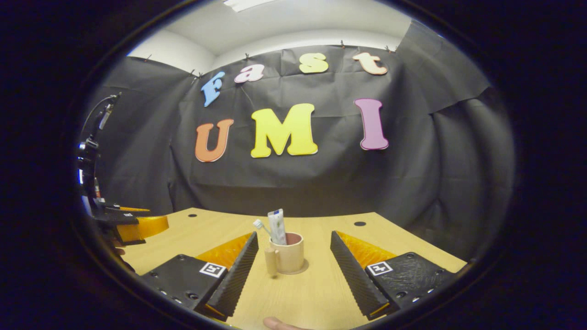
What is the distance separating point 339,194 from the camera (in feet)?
2.779

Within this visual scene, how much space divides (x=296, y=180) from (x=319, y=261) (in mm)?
554

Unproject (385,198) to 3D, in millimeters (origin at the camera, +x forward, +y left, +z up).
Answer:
(792, -572, -209)

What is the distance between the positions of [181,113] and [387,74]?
1.894 meters

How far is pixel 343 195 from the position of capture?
842 millimetres

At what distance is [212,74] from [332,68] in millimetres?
1198

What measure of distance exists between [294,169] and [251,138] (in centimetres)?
37.4

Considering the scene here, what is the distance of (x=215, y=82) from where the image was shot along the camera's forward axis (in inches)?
41.07

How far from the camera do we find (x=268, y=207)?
90.1 centimetres

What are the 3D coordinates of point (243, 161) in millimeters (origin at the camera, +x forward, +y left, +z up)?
(935, 340, 55)

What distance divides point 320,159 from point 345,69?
0.917 meters

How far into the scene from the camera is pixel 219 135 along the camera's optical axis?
3.189 feet

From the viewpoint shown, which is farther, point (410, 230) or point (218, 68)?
point (218, 68)

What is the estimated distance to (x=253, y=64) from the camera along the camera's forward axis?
1.031 meters

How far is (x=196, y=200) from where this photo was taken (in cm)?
98.2

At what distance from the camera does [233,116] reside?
3.234 ft

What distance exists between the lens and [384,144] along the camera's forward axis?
787 mm

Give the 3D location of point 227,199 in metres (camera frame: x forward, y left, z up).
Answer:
(0.939, 0.468, -0.243)

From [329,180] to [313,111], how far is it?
516 mm
